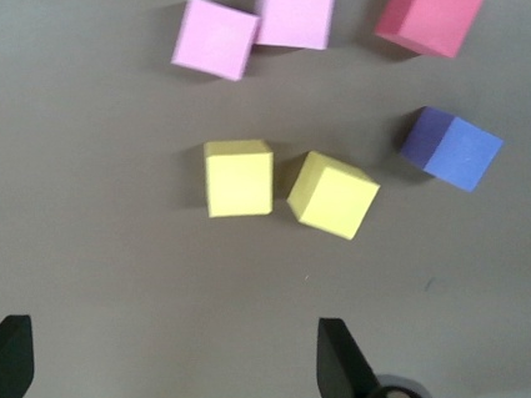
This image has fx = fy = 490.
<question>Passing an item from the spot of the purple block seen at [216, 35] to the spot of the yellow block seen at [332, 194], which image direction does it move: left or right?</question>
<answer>right</answer>
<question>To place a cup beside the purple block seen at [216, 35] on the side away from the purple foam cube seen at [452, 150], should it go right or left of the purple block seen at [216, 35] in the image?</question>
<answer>left</answer>
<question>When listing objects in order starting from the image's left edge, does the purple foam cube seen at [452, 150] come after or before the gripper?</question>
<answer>after</answer>
